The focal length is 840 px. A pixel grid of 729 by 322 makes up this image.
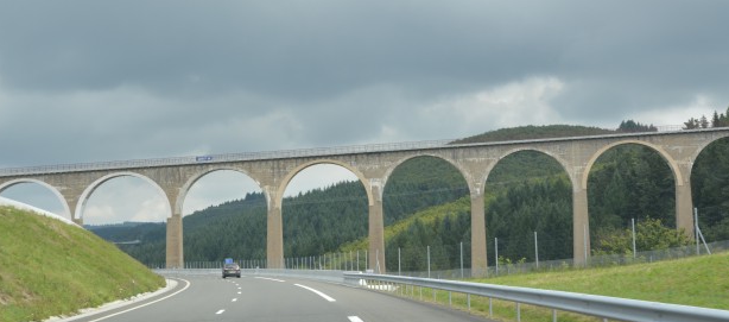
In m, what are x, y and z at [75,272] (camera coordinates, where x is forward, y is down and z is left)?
(32.20, 4.23, 10.96)

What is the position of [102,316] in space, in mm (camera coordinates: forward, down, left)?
(23629, 4335, 7290)

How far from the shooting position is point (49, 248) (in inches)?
1399

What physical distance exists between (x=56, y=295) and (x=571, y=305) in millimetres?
16571

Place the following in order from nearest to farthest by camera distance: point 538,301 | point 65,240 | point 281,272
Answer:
point 538,301
point 65,240
point 281,272

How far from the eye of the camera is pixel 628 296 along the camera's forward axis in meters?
21.9

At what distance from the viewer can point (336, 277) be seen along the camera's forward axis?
190ft

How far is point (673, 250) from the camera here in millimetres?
56415

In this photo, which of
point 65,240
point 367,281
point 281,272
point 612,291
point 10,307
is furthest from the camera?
point 281,272

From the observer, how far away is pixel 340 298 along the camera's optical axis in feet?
99.7

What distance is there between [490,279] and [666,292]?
1216 inches

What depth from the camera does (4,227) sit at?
34.4 metres

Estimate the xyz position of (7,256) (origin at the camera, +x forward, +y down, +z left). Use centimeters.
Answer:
(2757, 308, 1155)

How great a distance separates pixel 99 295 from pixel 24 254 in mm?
2934

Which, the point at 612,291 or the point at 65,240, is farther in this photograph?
the point at 65,240

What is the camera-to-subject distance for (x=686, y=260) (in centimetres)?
3818

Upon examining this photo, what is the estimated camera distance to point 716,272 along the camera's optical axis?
90.6 feet

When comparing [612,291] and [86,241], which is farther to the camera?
[86,241]

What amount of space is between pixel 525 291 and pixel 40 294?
14.5 meters

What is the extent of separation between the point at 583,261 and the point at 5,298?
4927cm

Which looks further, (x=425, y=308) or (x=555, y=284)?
(x=555, y=284)

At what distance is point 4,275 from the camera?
24.5m

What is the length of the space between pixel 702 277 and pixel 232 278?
161ft
